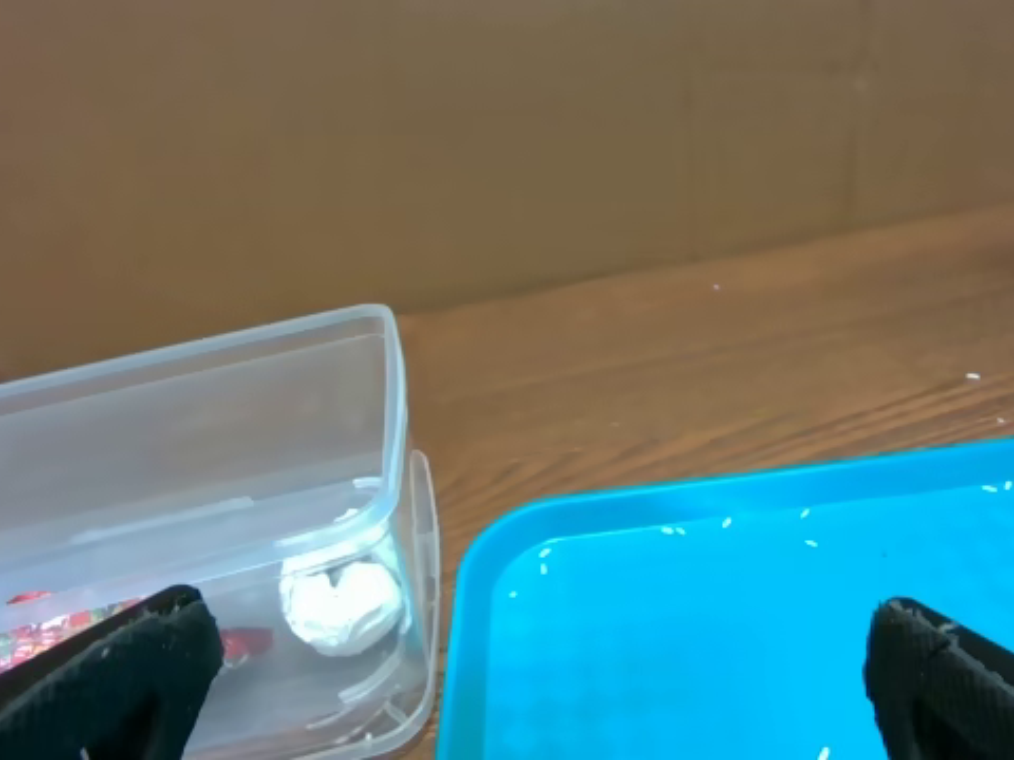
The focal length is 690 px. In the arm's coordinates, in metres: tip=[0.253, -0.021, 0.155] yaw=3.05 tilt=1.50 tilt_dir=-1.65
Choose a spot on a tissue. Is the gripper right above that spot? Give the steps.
Tissue: at (341, 602)
Going straight down, the gripper lands: below the image
Offset right in the image: about -0.104 m
Offset up in the image: about 0.134 m
Image right, in the arm's axes = (cos(yaw), sin(yaw)) = (cos(3.05), sin(3.05)) = (-0.996, 0.091)
Image up, in the arm's axes = (-sin(yaw), cos(yaw)) = (-0.091, -0.996)
Move = offset right * image right + offset up * image up = -0.104 * (-0.996, 0.091) + 0.134 * (-0.091, -0.996) = (0.091, -0.143) m
Goal = tip + move = (0.253, -0.021) + (0.091, -0.143) = (0.344, -0.164) m
Distance to move = sqrt(0.091^2 + (-0.143)^2) = 0.169 m
Lined up (within 0.02 m)? 0.169 >= 0.02, so no
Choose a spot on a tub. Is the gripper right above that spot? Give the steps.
Tub: at (140, 454)
Going straight down, the gripper lands: below the image
Offset right in the image: about -0.244 m
Offset up in the image: about 0.243 m
Image right, in the arm's axes = (cos(yaw), sin(yaw)) = (cos(3.05), sin(3.05)) = (-0.996, 0.091)
Image up, in the arm's axes = (-sin(yaw), cos(yaw)) = (-0.091, -0.996)
Move = offset right * image right + offset up * image up = -0.244 * (-0.996, 0.091) + 0.243 * (-0.091, -0.996) = (0.221, -0.264) m
Goal = tip + move = (0.253, -0.021) + (0.221, -0.264) = (0.474, -0.285) m
Distance to move = sqrt(0.221^2 + (-0.264)^2) = 0.344 m
Lined up (within 0.02 m)? 0.344 >= 0.02, so no
